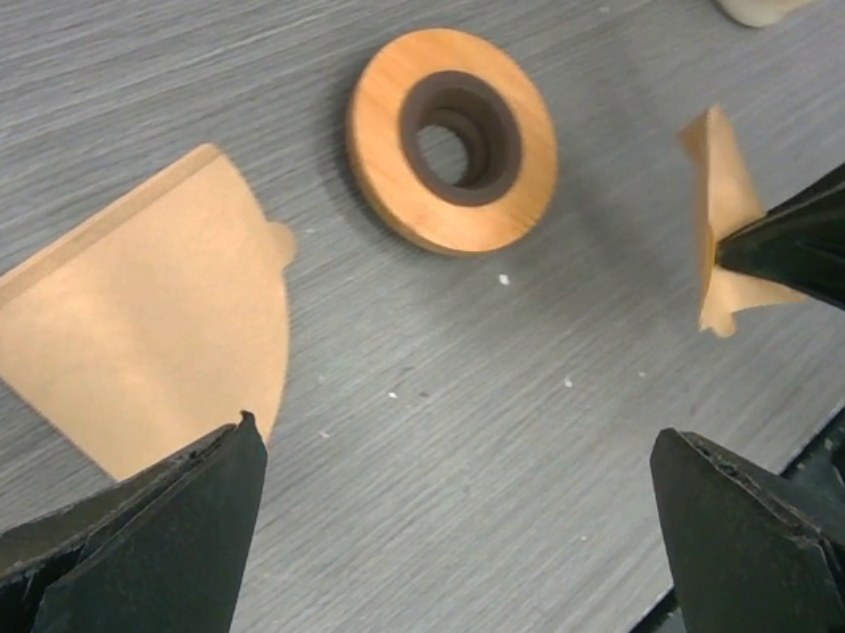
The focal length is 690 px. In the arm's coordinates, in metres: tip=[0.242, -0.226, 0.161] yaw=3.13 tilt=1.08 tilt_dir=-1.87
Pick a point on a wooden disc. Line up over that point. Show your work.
Wooden disc: pixel (440, 81)
Where the gripper would land: (291, 444)
Error right in the image: about 0.051 m
Error up in the image: about 0.156 m
Image right, in the arm's axes = (cos(yaw), sin(yaw)) = (cos(3.13), sin(3.13)) = (-1.000, 0.012)
Image up, in the arm's axes = (-sin(yaw), cos(yaw)) = (-0.012, -1.000)
Move = error right * image right + error up * image up = 0.051 * (-1.000, 0.012) + 0.156 * (-0.012, -1.000) = (-0.053, -0.155) m
Goal = tip + move = (0.242, -0.226) + (-0.053, -0.155) = (0.189, -0.381) m
Length of the move = sqrt((-0.053)^2 + (-0.155)^2) = 0.164 m
Already lined up (within 0.02 m)? 0.164 >= 0.02, so no
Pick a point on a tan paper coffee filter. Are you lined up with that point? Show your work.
Tan paper coffee filter: pixel (131, 328)
Where the gripper would land: (291, 444)
Error right in the image: about -0.061 m
Error up in the image: about 0.041 m
Image right, in the arm's axes = (cos(yaw), sin(yaw)) = (cos(3.13), sin(3.13)) = (-1.000, 0.012)
Image up, in the arm's axes = (-sin(yaw), cos(yaw)) = (-0.012, -1.000)
Move = error right * image right + error up * image up = -0.061 * (-1.000, 0.012) + 0.041 * (-0.012, -1.000) = (0.061, -0.042) m
Goal = tip + move = (0.242, -0.226) + (0.061, -0.042) = (0.303, -0.268) m
Length of the move = sqrt(0.061^2 + (-0.042)^2) = 0.074 m
Lined up (within 0.02 m)? 0.074 >= 0.02, so no
